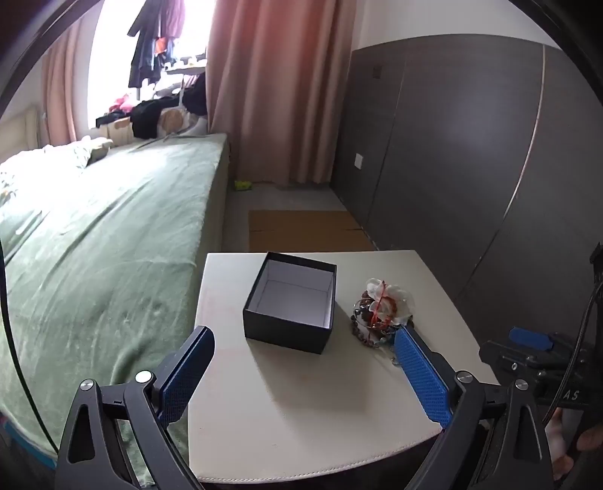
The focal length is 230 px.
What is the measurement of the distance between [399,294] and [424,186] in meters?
0.718

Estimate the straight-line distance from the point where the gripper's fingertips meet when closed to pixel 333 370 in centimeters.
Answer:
17.2

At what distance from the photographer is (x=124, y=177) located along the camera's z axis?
0.677 meters

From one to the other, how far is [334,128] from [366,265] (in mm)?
1442

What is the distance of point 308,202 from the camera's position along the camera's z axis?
5.199 feet

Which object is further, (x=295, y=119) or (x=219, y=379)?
(x=295, y=119)

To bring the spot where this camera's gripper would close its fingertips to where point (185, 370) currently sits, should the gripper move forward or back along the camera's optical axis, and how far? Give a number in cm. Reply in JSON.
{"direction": "back", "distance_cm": 5.6}

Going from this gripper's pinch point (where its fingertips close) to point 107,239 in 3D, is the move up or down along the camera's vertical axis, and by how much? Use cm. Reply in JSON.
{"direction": "up", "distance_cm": 8.4}

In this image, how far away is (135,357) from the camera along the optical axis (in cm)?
22.3

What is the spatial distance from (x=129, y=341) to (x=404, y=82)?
1330 millimetres

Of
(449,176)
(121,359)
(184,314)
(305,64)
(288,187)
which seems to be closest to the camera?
(121,359)

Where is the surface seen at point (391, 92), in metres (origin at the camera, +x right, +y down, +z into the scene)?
(0.453, -0.872, 0.906)

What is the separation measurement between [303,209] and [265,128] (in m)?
0.637

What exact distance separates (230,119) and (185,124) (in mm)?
342

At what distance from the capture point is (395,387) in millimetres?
249

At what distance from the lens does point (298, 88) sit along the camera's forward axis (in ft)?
4.002

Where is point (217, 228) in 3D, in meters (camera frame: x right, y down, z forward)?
(-0.309, -0.115, 0.788)

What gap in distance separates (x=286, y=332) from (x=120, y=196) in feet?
2.308

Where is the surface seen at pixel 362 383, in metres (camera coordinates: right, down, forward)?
(0.073, 0.152, 0.253)

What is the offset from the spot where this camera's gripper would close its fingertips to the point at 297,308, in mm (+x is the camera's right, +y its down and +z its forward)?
(-9, 34, 202)

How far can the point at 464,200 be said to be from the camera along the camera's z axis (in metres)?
0.642

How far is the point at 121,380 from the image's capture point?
0.193 meters

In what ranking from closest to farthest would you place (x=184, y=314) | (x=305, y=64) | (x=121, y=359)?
(x=121, y=359) < (x=184, y=314) < (x=305, y=64)

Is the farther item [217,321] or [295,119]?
[295,119]

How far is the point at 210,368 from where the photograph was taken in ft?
0.796

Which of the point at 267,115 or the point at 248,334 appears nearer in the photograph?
the point at 248,334

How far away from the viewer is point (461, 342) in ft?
1.000
